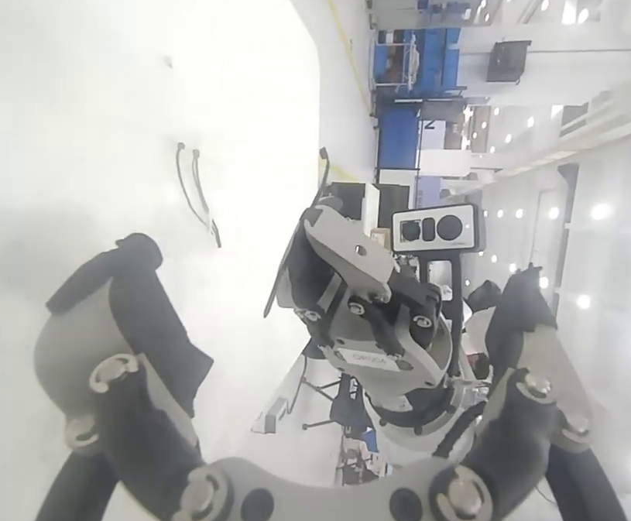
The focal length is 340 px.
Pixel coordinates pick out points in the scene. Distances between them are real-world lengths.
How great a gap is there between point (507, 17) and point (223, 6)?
639.9 cm

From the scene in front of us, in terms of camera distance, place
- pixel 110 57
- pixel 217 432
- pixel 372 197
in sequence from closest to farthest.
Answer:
pixel 110 57, pixel 217 432, pixel 372 197

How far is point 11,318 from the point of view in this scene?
183mm

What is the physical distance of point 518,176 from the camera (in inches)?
243.10

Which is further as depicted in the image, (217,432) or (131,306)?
(217,432)

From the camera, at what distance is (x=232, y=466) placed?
0.066 metres

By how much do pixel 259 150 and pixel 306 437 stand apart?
3413 millimetres

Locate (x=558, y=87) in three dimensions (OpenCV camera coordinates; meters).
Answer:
(3.592, -2.547, 4.835)

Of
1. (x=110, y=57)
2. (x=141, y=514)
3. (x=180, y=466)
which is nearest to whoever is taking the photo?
(x=180, y=466)

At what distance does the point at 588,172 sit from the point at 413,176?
102.34 inches

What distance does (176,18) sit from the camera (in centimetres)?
28.5

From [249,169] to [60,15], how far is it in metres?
0.242

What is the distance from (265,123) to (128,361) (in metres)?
0.437

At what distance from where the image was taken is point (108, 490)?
7.9 centimetres

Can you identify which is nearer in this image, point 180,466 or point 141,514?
point 180,466

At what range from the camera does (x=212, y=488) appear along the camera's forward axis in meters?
0.062

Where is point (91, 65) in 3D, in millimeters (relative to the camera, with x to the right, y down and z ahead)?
(-132, -116, 217)

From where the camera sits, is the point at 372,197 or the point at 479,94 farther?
the point at 479,94

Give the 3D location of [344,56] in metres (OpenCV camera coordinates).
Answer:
(0.336, -2.205, 3.740)

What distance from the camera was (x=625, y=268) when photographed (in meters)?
4.231

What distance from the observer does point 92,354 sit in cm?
8.5

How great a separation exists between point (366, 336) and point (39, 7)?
0.777ft

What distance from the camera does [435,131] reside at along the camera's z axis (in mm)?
5822
